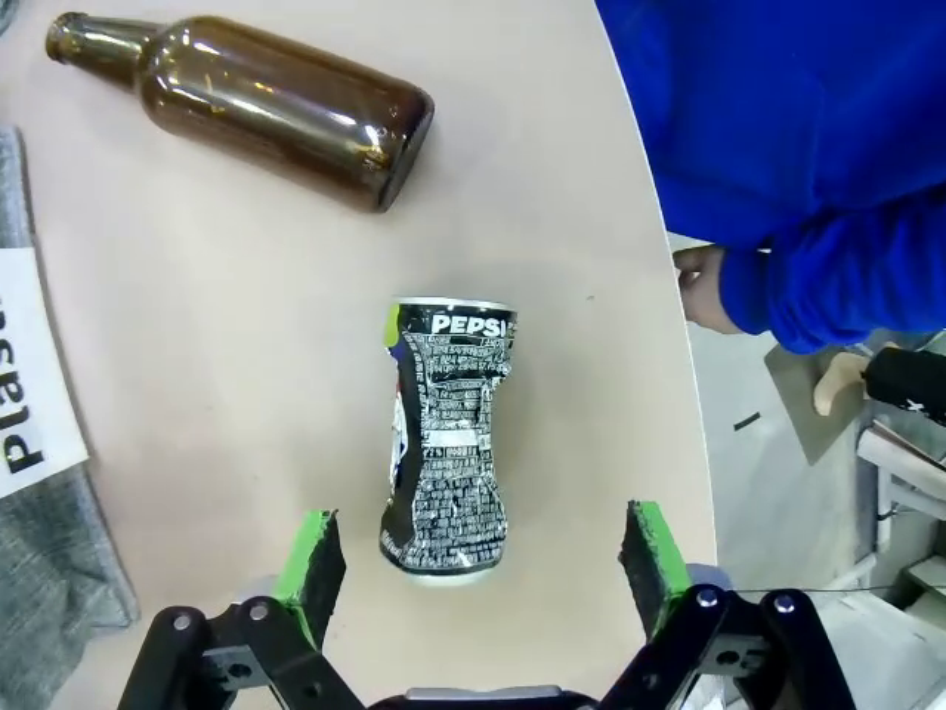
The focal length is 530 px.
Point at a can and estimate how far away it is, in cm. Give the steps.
Location: (445, 524)
Edge pixels: (439, 579), (452, 299)
Size in pixels = √((452 - 439)² + (579 - 299)²) = 280 px
True size ≈ 10.1 cm
Distance = focal length · true size / size in pixels = 530 · 10.1 / 280 = 19.1 cm
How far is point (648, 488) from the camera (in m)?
0.25
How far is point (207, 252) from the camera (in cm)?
21.2
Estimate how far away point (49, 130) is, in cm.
19.2
